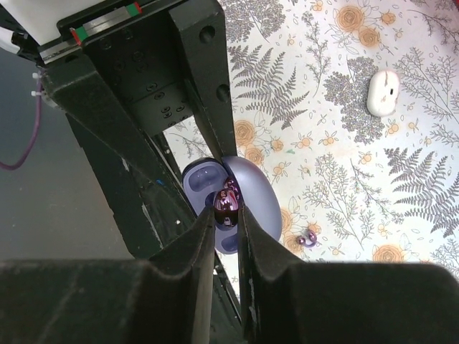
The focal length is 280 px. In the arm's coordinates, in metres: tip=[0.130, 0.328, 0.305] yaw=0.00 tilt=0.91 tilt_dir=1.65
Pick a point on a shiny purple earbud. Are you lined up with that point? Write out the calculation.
Shiny purple earbud: at (225, 204)
Spot straight below the gripper: (227, 211)
Gap right in the picture ≈ 0.001 m
Gap up in the picture ≈ 0.005 m
Picture right, in the arm's axes = (cos(yaw), sin(yaw)) = (cos(0.00), sin(0.00)) = (1.000, 0.000)
Picture up, in the arm's axes = (-sin(yaw), cos(yaw)) = (0.000, 1.000)
Move = gap right × picture right + gap up × picture up = 0.001 × (1.000, 0.000) + 0.005 × (0.000, 1.000) = (0.001, 0.005) m
Goal = tip + move = (0.130, 0.328) + (0.001, 0.005) = (0.131, 0.333) m
Length of the move = √(0.001² + 0.005²) = 0.005 m
Lined up (within 0.02 m)? 0.005 < 0.02, so yes
